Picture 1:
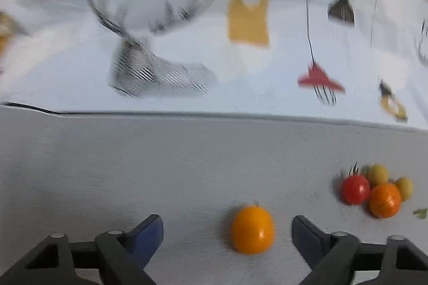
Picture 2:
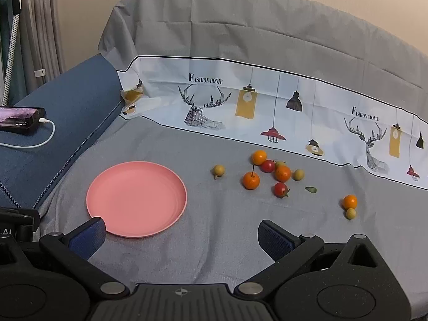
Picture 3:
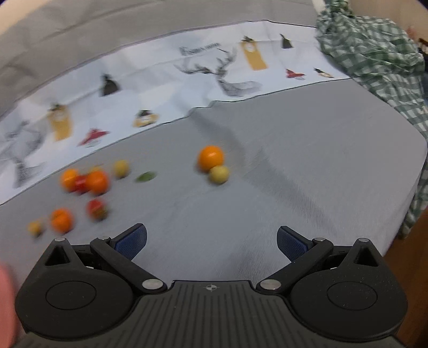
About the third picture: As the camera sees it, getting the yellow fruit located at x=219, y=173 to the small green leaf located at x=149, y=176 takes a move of 11 cm to the left, 0 cm down and 3 cm forward.
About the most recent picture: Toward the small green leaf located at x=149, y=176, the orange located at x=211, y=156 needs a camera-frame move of 10 cm to the left, 3 cm down and 2 cm forward.
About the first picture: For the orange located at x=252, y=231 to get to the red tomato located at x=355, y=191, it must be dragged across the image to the right.
